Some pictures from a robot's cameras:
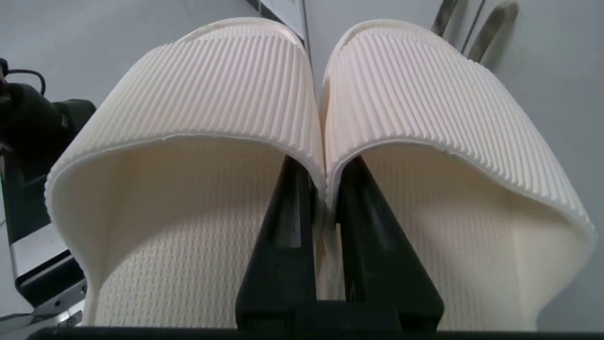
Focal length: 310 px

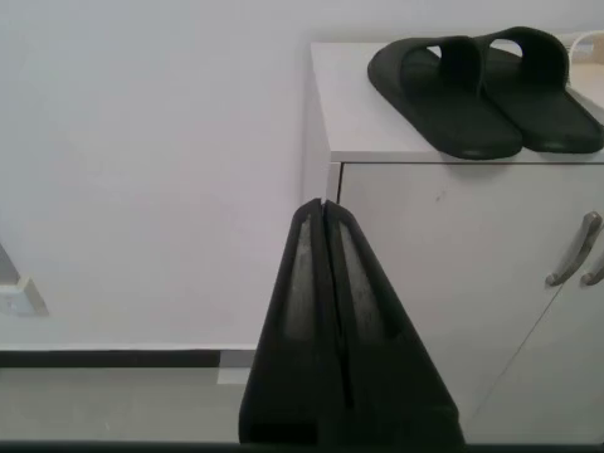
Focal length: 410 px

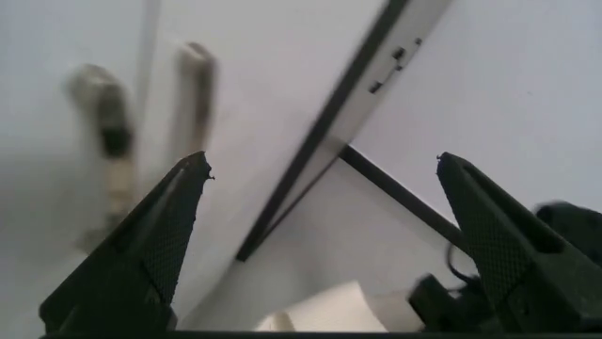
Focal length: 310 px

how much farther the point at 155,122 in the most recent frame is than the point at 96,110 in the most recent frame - 0.042 meters
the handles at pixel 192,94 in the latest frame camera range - 0.200 meters
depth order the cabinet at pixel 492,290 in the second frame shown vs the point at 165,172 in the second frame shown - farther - the point at 165,172 in the second frame shown
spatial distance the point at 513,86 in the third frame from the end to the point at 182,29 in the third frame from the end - 1.516 meters
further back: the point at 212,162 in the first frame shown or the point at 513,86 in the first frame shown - the point at 513,86 in the first frame shown
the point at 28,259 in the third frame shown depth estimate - 0.140 meters
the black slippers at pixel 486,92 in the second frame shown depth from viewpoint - 0.406 meters
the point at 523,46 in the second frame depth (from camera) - 0.421 meters
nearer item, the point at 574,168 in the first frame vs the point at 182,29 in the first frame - the point at 574,168 in the first frame
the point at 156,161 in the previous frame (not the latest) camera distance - 0.677 meters
